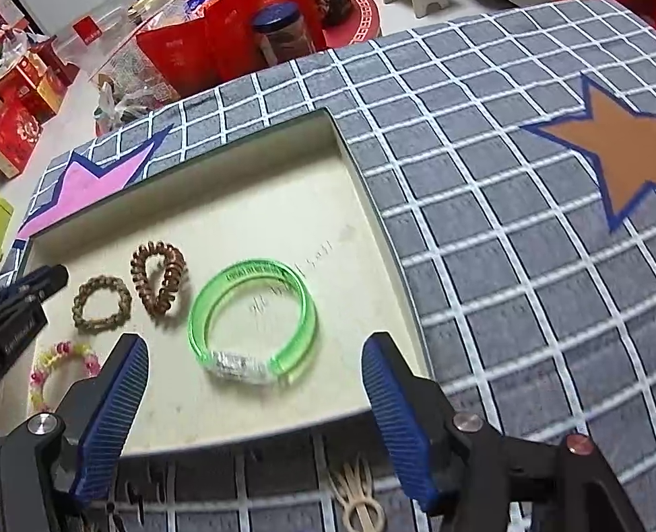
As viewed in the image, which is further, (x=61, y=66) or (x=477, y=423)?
(x=61, y=66)

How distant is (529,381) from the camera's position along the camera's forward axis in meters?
0.18

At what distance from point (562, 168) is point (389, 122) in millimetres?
138

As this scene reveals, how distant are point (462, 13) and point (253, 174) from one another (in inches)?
59.30

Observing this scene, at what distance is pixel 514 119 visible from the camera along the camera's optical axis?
0.28 metres

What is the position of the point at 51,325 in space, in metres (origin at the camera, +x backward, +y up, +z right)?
(-0.283, -0.053, -0.224)

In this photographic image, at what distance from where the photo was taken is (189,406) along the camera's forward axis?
0.22 meters

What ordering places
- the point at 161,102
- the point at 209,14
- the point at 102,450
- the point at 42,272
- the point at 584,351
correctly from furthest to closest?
the point at 161,102 > the point at 209,14 > the point at 42,272 > the point at 584,351 > the point at 102,450

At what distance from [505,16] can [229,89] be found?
307mm

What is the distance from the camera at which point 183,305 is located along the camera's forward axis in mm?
259

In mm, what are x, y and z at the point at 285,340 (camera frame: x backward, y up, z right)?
(-228, -42, -23)

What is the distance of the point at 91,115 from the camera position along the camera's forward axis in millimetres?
1792

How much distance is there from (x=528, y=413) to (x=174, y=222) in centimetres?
27.4

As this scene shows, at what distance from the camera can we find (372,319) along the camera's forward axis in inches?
8.81

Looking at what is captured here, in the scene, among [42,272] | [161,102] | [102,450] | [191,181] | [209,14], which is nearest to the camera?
[102,450]

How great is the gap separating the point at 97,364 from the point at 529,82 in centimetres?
39.7

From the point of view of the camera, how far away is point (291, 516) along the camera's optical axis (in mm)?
177

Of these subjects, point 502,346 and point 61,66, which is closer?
point 502,346

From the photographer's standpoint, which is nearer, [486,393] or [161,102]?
[486,393]

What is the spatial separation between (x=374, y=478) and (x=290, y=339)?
0.278 ft

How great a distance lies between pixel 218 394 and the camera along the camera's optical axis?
220mm

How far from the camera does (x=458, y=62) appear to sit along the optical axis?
1.078 feet

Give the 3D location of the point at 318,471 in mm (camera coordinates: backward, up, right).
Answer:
(-187, -102, -1)
